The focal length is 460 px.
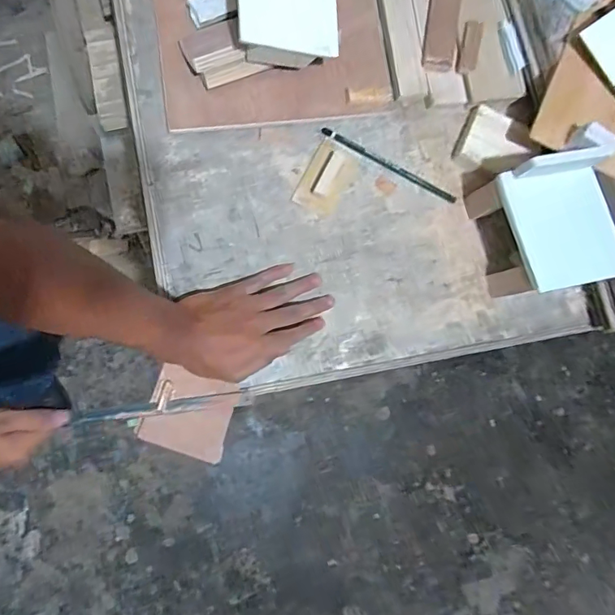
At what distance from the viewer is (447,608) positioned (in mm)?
1315

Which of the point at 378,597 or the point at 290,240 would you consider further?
the point at 378,597

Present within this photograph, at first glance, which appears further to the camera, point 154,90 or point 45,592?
point 45,592

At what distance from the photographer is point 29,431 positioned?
1.325 ft

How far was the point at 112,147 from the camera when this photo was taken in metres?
1.13

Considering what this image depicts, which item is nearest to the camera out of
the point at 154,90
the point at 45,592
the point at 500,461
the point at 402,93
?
the point at 154,90

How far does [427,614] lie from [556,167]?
1.23 m

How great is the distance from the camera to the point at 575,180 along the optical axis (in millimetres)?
490

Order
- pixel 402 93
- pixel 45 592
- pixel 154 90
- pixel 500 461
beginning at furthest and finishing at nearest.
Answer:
pixel 500 461 → pixel 45 592 → pixel 402 93 → pixel 154 90

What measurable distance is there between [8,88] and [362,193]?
124.6 centimetres

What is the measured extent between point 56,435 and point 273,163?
1014 mm

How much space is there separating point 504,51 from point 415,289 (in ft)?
0.90

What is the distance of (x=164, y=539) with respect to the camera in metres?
1.19

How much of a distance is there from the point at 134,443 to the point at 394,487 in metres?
0.69

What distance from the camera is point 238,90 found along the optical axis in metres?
0.48

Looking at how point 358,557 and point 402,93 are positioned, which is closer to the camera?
point 402,93

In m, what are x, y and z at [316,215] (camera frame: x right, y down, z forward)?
(0.006, -0.101, 0.496)

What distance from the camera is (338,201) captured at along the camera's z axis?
1.644ft

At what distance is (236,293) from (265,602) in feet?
3.55

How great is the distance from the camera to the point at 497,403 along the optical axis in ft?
4.52

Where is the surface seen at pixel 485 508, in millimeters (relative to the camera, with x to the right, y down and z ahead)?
(436, 502, 1341)

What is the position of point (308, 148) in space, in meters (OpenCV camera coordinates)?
(-0.002, -0.177, 0.498)

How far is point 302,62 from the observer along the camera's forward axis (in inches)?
17.95
